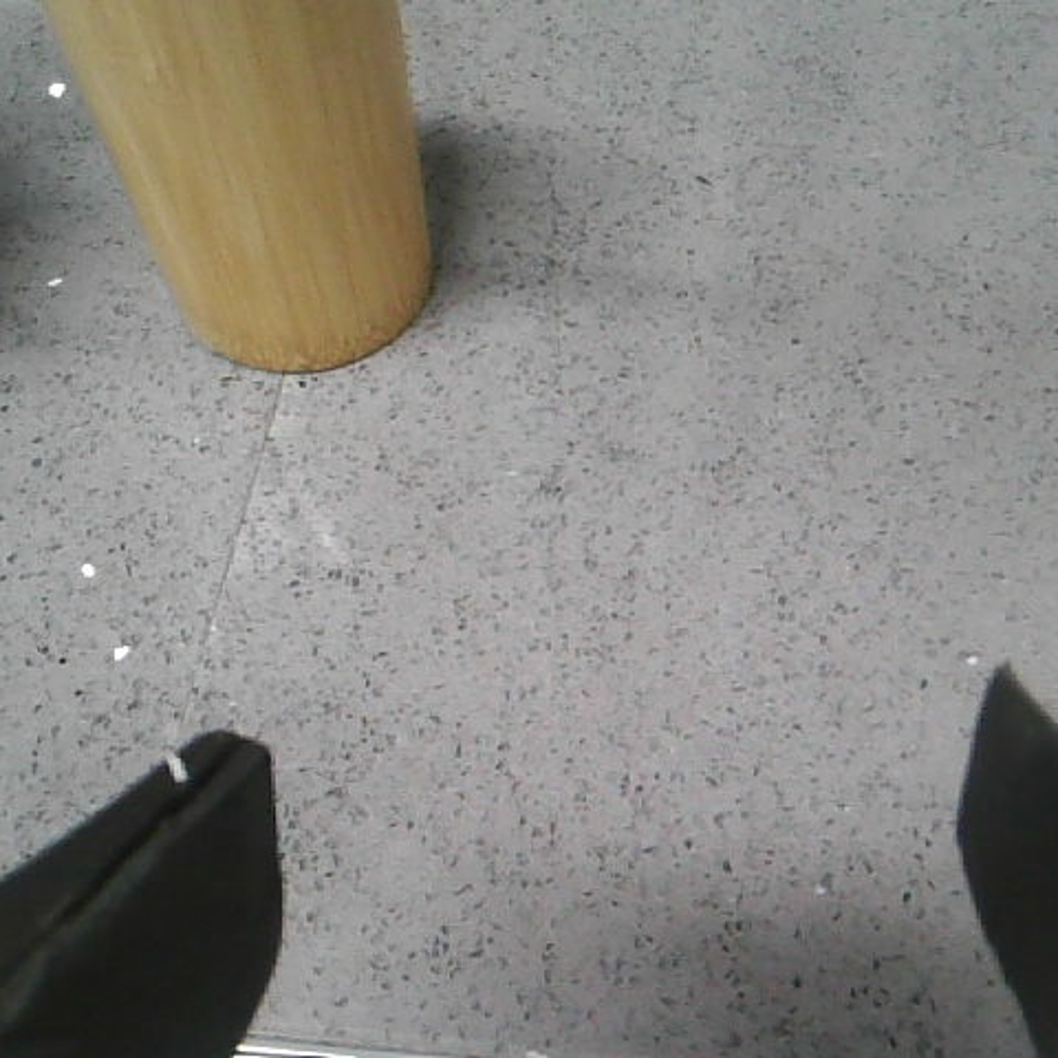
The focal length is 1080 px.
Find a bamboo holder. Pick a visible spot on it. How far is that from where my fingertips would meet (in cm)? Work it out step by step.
Where the fingertips would meet: pixel (620, 801), depth ~ 11.7 cm
Bamboo holder: pixel (254, 120), depth ~ 24.9 cm
Forward = object depth - fingertip depth = 24.9 - 11.7 = 13.2 cm
Right of the fingertips ~ -8.0 cm
Down from the fingertips ~ -11.9 cm
Total distance = sqrt(forward**2 + right**2 + down**2) = sqrt(13.2**2 + (-8.0)**2 + (-11.9)**2) = 19.5 cm
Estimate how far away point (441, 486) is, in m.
0.308
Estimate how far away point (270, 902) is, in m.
0.114
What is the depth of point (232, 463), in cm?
31.1
